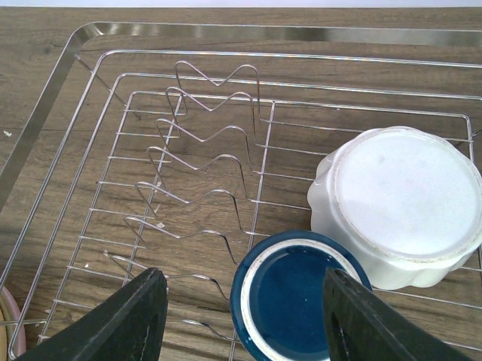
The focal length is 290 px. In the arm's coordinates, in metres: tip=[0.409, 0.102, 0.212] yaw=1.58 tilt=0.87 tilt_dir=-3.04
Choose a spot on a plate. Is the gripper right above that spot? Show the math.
Plate: pixel (276, 291)
Where the gripper would land: (259, 298)
Gap right in the picture: about 0.010 m
Gap up in the picture: about 0.005 m
Picture right, in the arm's axes = (cos(yaw), sin(yaw)) = (cos(1.58), sin(1.58)) = (-0.009, 1.000)
Picture up, in the arm's axes = (-sin(yaw), cos(yaw)) = (-1.000, -0.009)
Move = gap right * picture right + gap up * picture up = 0.010 * (-0.009, 1.000) + 0.005 * (-1.000, -0.009) = (-0.005, 0.010) m
Goal = tip + move = (0.409, 0.102) + (-0.005, 0.010) = (0.404, 0.112) m
Distance to move = sqrt((-0.005)^2 + 0.010^2) = 0.011 m
Lined up (within 0.02 m)? 0.011 < 0.02, so yes
